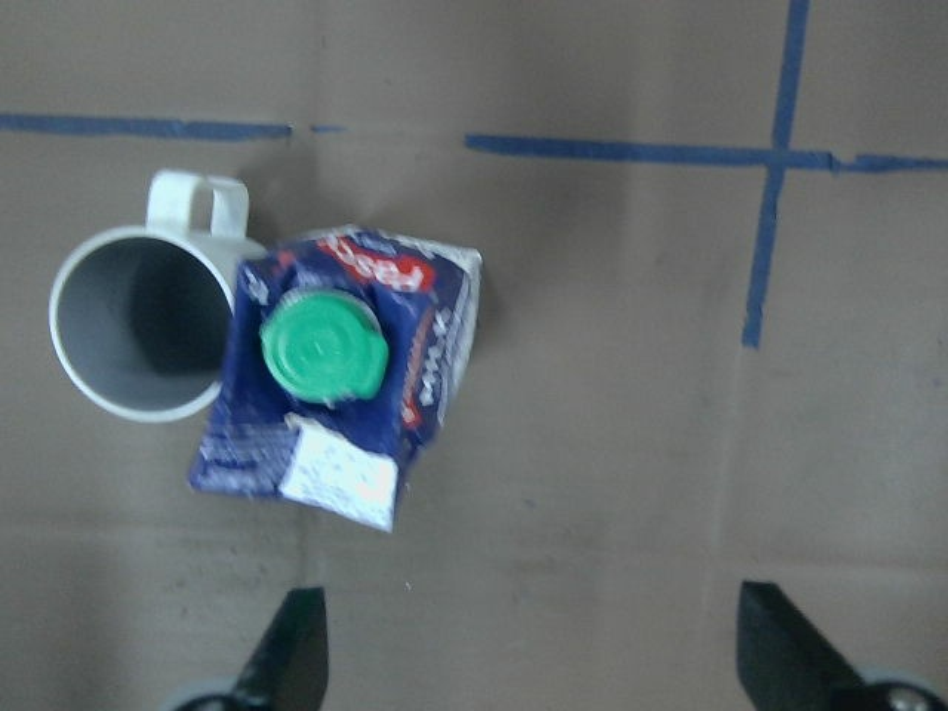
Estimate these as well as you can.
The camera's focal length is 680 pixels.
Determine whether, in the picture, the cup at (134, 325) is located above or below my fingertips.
Above

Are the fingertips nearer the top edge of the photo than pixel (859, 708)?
Yes

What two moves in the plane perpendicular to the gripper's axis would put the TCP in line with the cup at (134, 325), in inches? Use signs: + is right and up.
-7.2, 2.2

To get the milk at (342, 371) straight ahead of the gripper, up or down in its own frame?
up

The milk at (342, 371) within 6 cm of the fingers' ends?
No

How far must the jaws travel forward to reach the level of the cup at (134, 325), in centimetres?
18.8

